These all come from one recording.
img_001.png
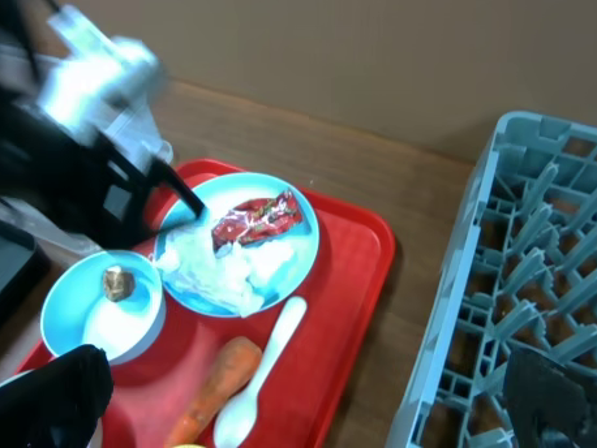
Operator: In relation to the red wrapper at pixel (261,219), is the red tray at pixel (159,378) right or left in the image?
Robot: left
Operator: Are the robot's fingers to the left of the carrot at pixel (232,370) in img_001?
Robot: no
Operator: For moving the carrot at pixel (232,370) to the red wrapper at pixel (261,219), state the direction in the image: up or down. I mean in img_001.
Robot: up
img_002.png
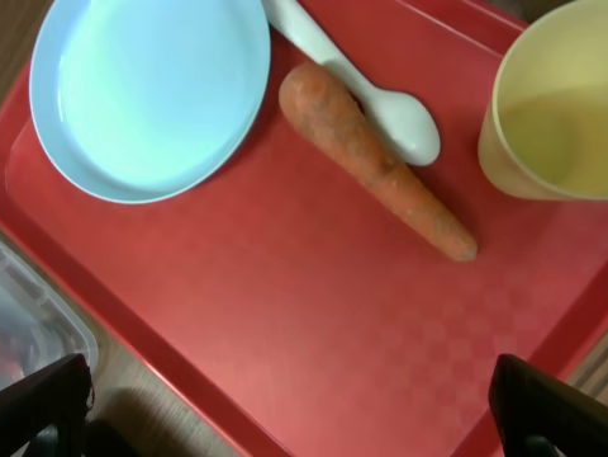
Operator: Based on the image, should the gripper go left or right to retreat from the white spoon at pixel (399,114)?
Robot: left
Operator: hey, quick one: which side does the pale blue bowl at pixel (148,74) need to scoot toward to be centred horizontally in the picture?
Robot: right
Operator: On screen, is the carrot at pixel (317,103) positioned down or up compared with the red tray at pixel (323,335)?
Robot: up
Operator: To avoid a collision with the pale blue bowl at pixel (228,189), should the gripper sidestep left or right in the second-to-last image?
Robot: right
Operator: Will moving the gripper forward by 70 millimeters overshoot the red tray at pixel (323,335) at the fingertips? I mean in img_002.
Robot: no
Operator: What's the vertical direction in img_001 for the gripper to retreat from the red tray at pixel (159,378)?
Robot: up
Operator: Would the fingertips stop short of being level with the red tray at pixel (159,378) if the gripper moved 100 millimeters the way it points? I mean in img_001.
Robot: yes
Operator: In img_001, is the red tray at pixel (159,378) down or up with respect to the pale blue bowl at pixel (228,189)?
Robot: down
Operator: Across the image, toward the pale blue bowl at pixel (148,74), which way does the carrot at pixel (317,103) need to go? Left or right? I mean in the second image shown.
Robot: left
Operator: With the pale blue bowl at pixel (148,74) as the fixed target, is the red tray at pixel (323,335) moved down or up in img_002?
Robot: up
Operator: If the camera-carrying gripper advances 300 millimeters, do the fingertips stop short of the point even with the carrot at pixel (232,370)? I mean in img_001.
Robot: no
